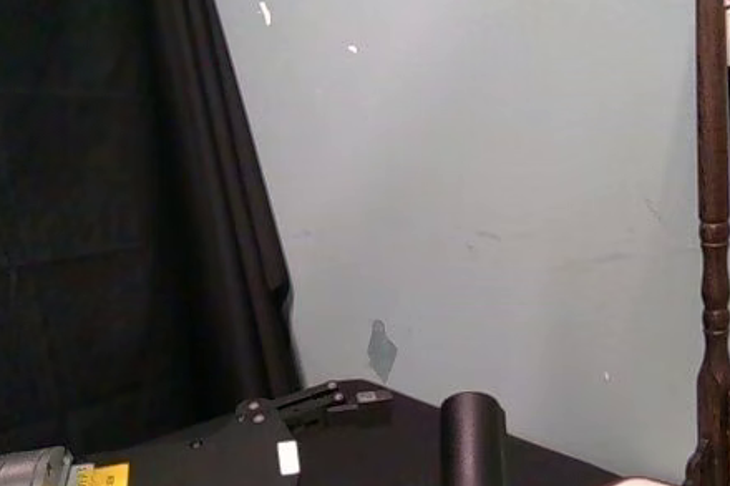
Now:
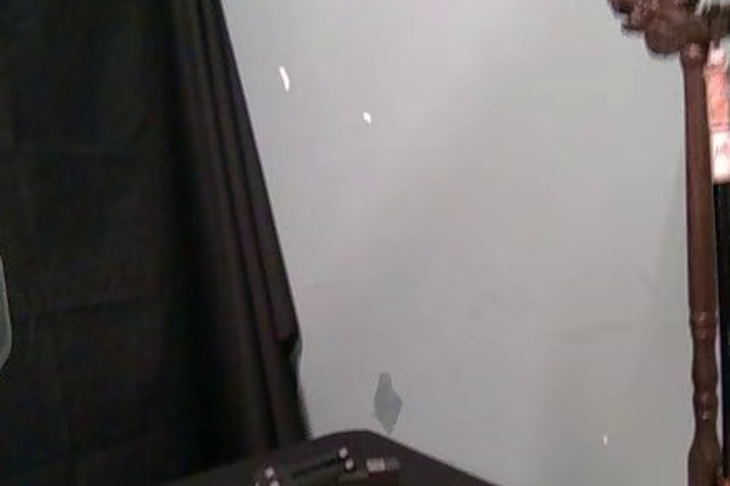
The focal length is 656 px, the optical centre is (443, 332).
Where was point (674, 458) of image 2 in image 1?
[680, 394]
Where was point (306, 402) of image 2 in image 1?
[299, 355]
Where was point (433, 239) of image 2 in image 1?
[425, 175]
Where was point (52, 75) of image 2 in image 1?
[18, 11]
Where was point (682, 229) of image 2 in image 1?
[688, 147]
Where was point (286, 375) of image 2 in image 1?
[278, 326]
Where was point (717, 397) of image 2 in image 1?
out of view
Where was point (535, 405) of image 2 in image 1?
[533, 344]
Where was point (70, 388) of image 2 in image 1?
[56, 343]
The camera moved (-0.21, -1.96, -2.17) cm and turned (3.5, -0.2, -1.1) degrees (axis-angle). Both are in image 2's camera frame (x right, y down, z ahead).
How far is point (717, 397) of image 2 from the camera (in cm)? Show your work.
In image 1: out of view, so can't triangulate
Estimated depth ≈ 31.9 cm
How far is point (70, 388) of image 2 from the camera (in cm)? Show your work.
In image 1: (56, 343)
Lens distortion: small
With the camera's turn undone = (56, 343) rotated by (-3.5, 0.2, 1.1) degrees = (58, 376)
Disparity in x = 58 - 70 = -12 px
Pixels from centre = 58 - 443 = -385 px
Depth = (focal length · move right - pixels from centre · move ahead) / disparity = (656 · (-0.21) - (-385) · (-2.17)) / (-12) = (-137.76 - 835.45) / (-12) = -973.21 / (-12) = 81.1 cm
